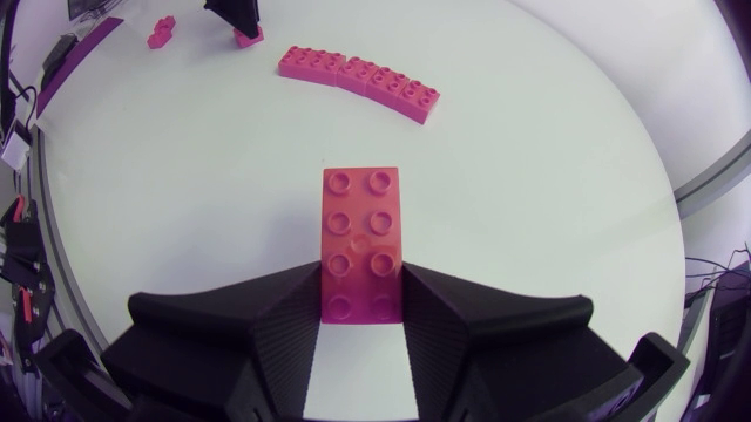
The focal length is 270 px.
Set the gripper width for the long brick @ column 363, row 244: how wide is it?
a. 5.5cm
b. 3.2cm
b. 3.2cm

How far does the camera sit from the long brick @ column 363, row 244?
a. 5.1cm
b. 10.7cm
b. 10.7cm

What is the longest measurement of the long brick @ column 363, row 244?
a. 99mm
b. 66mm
b. 66mm

